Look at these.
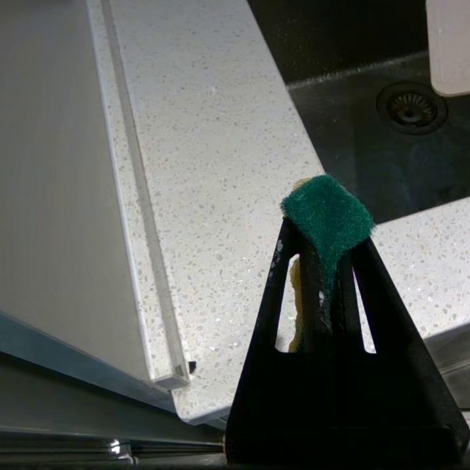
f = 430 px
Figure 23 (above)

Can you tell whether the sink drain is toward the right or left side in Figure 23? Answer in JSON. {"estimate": "right"}
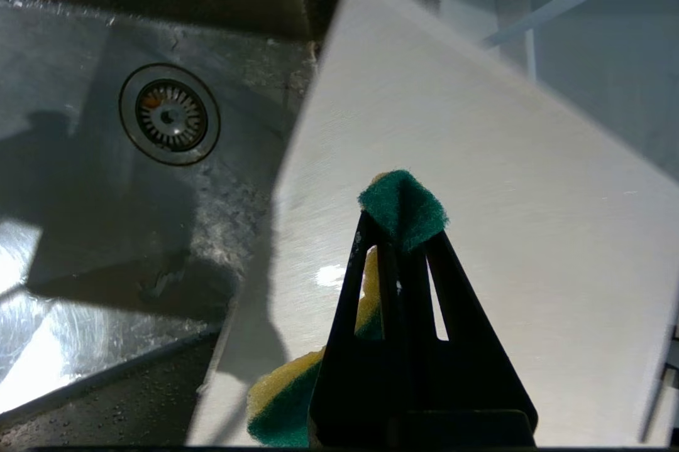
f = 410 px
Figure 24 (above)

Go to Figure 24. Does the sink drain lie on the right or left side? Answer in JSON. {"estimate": "left"}
